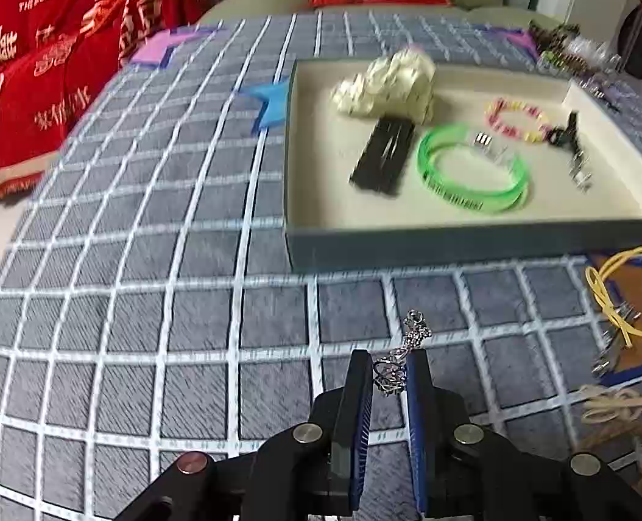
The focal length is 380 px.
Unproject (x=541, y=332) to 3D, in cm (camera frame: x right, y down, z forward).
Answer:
(11.4, 3.8, 17.0)

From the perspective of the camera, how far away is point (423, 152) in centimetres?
23.3

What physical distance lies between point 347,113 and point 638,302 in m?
0.26

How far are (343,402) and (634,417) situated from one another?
0.17 m

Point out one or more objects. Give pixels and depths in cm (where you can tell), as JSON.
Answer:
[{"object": "tray", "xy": [478, 244], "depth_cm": 18.4}, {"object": "silver hair clip", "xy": [609, 348], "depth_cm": 15.2}, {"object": "beige tie", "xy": [624, 403]}, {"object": "thin silver chain", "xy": [415, 330]}]

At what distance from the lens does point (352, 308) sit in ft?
0.61

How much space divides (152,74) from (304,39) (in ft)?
0.63

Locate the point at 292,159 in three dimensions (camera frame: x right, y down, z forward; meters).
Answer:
(-0.019, -0.062, 0.227)

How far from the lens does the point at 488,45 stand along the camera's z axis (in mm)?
423

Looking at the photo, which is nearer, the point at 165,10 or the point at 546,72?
the point at 546,72

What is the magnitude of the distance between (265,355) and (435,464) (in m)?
0.12

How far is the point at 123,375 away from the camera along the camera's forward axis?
168mm

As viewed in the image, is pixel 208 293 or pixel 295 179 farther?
pixel 295 179

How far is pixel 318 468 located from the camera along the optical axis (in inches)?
2.66

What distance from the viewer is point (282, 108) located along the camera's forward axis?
305mm

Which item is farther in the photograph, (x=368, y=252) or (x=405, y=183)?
(x=405, y=183)

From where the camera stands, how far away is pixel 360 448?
71 mm

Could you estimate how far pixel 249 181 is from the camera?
0.25 meters
